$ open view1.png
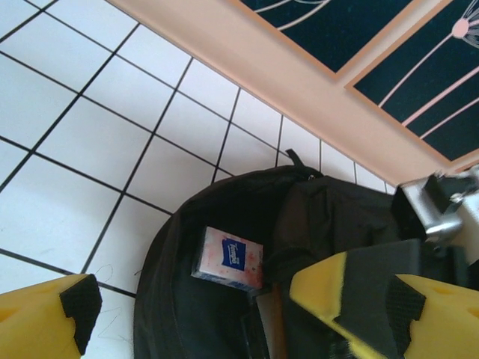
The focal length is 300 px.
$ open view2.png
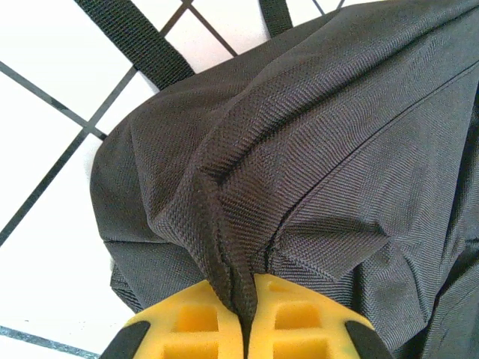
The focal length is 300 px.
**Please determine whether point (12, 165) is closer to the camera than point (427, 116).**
yes

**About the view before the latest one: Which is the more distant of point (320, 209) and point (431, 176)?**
point (320, 209)

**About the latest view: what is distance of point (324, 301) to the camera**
approx. 2.9 inches

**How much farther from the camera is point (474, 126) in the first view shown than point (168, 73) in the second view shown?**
15.6 inches

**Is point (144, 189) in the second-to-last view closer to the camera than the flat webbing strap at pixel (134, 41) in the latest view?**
no

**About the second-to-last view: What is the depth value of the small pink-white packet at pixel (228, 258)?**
approx. 12.6 inches

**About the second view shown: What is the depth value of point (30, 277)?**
approx. 5.5 inches

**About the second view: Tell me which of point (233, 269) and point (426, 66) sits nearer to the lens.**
point (233, 269)

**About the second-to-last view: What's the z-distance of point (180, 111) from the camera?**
approx. 17.4 inches

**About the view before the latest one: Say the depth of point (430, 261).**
approx. 5.8 inches

